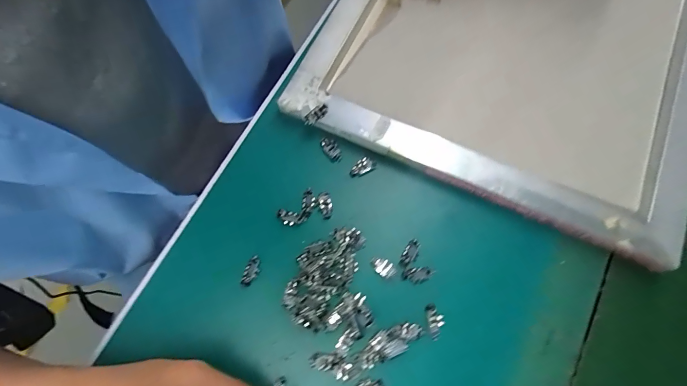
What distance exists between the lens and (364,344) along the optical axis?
292 millimetres

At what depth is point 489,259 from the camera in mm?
358

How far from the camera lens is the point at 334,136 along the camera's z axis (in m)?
0.346

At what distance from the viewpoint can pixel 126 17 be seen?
8.67 inches

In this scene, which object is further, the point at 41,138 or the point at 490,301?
the point at 490,301

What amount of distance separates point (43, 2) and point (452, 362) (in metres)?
0.393

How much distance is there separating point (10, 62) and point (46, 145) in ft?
0.148

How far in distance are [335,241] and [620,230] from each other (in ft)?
0.772

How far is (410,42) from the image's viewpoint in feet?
2.561

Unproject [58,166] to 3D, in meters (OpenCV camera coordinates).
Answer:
(-0.167, -0.015, 0.211)

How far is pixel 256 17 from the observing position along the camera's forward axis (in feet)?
1.044

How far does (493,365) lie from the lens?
32.2 cm

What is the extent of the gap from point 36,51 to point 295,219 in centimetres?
20.3

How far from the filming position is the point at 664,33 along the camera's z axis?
41.5cm

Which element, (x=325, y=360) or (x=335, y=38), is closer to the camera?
(x=325, y=360)

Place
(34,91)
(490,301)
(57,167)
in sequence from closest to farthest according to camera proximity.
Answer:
(34,91)
(57,167)
(490,301)

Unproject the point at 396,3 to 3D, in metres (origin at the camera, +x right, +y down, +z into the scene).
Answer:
(0.060, -0.215, 0.408)

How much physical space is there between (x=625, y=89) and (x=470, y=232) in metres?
0.280

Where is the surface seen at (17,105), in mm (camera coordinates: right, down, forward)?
(-170, -46, 188)

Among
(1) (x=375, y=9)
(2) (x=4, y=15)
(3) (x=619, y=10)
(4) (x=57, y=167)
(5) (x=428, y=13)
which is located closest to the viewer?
(2) (x=4, y=15)

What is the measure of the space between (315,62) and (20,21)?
0.232 m

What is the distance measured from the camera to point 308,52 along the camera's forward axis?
36.4 cm

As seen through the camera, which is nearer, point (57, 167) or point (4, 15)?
point (4, 15)
